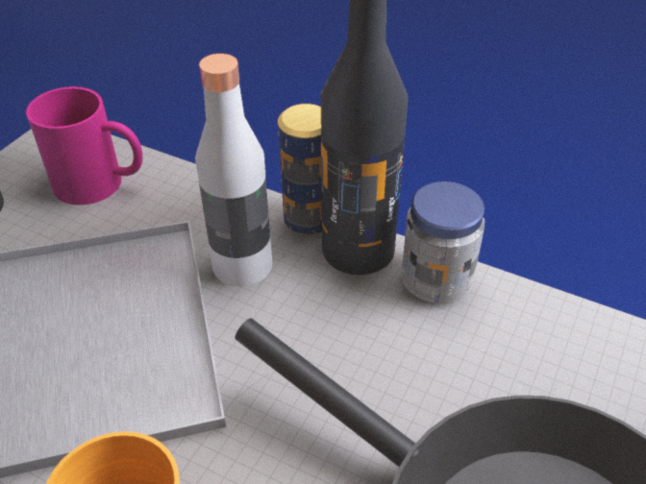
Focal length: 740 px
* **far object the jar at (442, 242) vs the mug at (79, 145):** The mug.
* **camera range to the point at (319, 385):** 22.8 inches.
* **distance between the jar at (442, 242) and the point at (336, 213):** 4.2 inches.
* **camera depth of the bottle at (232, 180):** 25.2 inches.
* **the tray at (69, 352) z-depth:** 26.5 inches.
